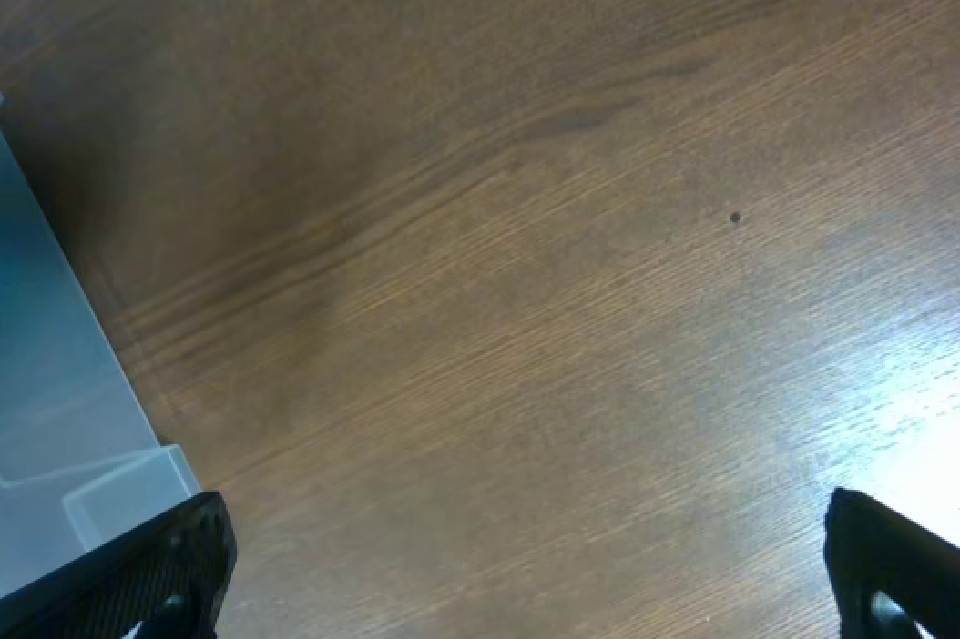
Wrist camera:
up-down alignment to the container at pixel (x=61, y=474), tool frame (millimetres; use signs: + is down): 141
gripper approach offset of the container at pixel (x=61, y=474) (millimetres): 176
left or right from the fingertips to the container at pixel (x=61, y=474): left
